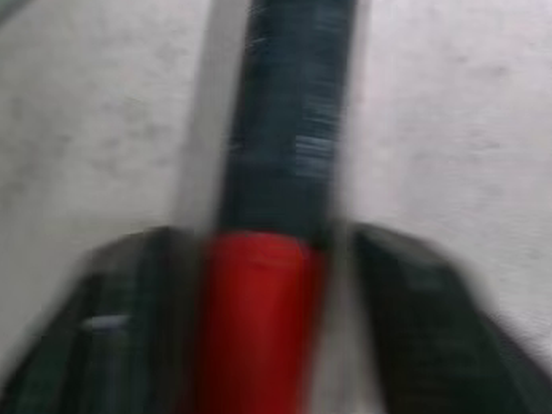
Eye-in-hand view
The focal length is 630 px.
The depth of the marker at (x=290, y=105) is 9.9 cm.
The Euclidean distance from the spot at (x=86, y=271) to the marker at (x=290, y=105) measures 4.2 cm.
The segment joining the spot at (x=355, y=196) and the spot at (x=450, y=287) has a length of 2.9 cm.
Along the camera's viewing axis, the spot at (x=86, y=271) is 7.7 cm out.
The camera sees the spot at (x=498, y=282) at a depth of 10.4 cm.
